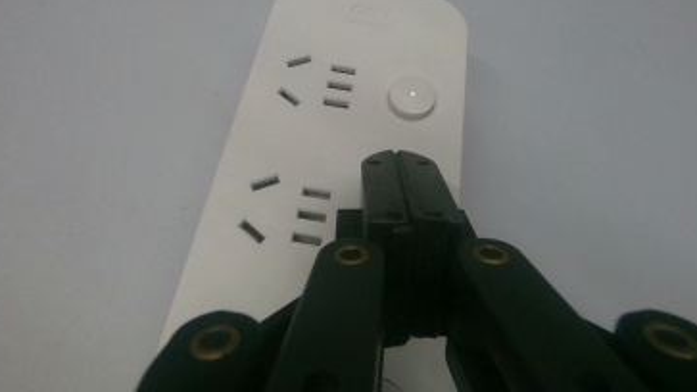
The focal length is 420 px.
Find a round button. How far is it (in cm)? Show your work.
Position in the image: (411, 97)
Endpoints: (388, 98), (434, 98)
Size in the image = 434 - 388 = 46 px
Physical size ≈ 1.4 cm
Depth = focal length · physical size / size in the image = 420 · 1.4 / 46 = 12.8 cm
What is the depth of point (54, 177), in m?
0.142
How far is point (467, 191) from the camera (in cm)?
14.9
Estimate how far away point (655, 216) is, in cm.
14.9
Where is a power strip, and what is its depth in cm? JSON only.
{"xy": [327, 123], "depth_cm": 12.2}
